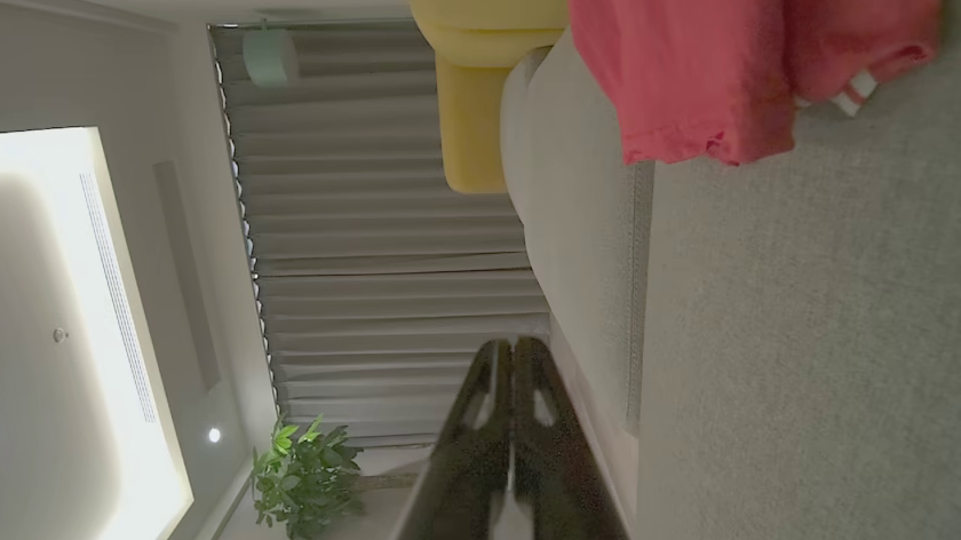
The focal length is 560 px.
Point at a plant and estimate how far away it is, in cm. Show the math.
Pixel: (306, 473)
Opposite edges: (258, 522), (346, 445)
Apparent span = √((346 − 258)² + (522 − 445)²) = 117 px
Real span ≈ 74.4 cm
Depth = focal length × real span ÷ apparent span = 560 × 74.4 ÷ 117 = 356.1 cm
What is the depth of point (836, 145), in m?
0.168
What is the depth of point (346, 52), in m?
3.291
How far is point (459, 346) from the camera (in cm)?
399.3
